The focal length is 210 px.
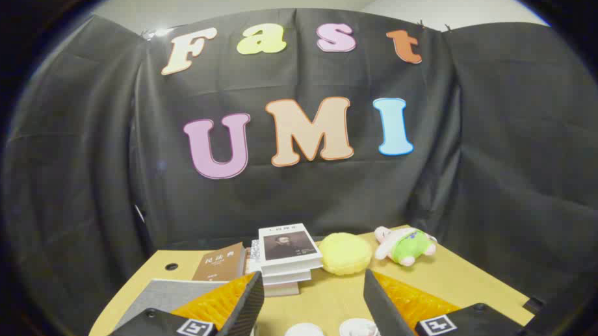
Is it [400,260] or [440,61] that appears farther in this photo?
[440,61]

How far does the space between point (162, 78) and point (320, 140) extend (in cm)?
90.3

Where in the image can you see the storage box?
(182, 297)

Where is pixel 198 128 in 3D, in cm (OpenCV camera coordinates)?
(-47.1, -22.3, 91.0)

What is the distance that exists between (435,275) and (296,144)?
80.5 centimetres

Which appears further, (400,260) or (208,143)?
(208,143)

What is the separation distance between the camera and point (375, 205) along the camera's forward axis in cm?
95.1

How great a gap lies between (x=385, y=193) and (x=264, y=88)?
2.610 ft

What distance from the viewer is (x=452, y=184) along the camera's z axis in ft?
3.09

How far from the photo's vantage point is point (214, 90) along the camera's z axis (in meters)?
0.88

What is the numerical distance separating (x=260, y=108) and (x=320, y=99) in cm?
26.6

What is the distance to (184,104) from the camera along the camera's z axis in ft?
2.87

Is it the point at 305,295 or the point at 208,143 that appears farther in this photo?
the point at 208,143

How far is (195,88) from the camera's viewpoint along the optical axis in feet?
2.84

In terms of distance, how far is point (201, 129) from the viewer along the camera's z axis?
0.91m

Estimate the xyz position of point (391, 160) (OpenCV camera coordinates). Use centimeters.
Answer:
(43.9, -4.8, 95.2)

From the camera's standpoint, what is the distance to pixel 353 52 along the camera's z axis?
2.942 ft

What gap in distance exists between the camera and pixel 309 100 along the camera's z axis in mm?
908
